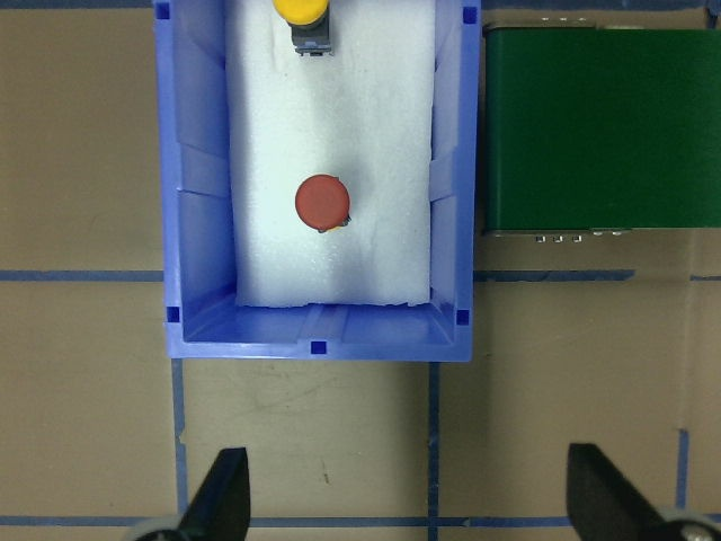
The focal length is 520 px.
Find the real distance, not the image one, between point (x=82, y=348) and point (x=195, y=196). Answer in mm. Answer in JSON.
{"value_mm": 224}

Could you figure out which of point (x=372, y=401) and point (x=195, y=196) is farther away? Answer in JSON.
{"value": "point (x=372, y=401)"}

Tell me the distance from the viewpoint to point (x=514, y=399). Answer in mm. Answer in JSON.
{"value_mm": 487}

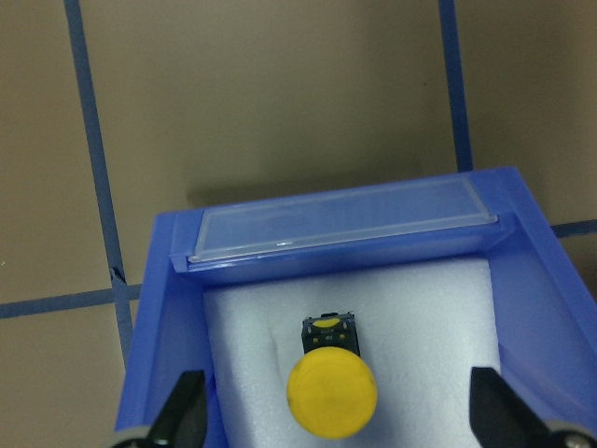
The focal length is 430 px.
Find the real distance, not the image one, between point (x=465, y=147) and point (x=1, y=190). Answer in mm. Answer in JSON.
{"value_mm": 307}

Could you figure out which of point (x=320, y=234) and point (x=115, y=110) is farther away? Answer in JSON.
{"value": "point (x=115, y=110)"}

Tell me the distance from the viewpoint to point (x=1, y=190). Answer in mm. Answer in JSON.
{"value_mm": 287}

